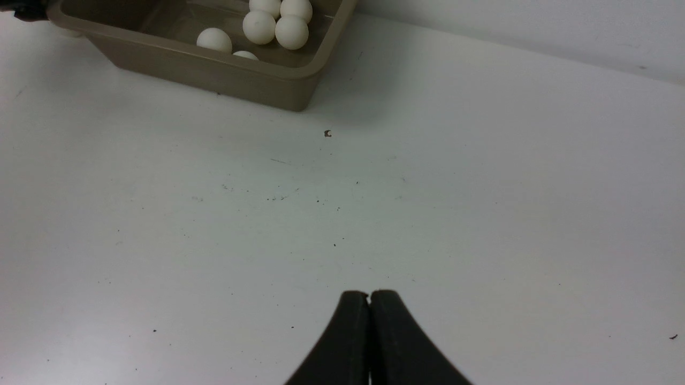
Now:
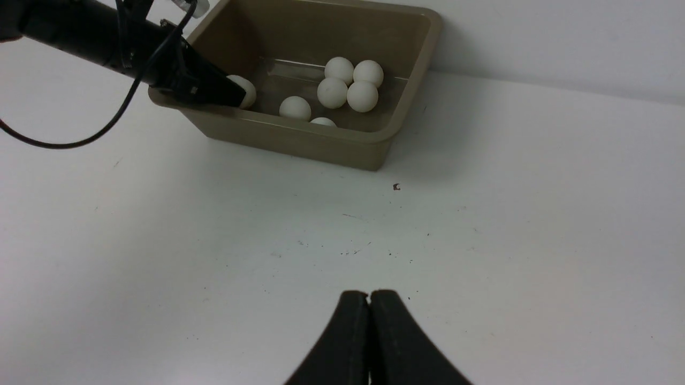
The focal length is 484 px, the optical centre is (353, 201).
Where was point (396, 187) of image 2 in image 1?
[327, 133]
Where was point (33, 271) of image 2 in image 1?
out of view
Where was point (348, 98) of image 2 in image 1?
[276, 34]
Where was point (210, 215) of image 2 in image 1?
[121, 154]
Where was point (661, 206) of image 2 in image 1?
[573, 157]
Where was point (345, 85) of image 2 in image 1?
[274, 20]
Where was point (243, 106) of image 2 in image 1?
[156, 33]
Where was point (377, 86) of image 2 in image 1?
[306, 23]
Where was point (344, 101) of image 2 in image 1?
[273, 37]
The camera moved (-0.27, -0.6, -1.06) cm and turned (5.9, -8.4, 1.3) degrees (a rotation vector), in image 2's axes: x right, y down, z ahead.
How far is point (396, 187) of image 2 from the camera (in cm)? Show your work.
In image 1: (327, 133)
Lens distortion: small
Corrected for the turn = (327, 133) rotated by (-5.9, 8.4, -1.3) degrees = (397, 183)
Disparity in y = 183 - 187 = -4 px, too small to triangulate
Depth by eye ~ 56.1 cm
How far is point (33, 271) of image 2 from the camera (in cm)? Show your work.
In image 1: out of view, so can't triangulate
Depth by eye ~ 55.1 cm
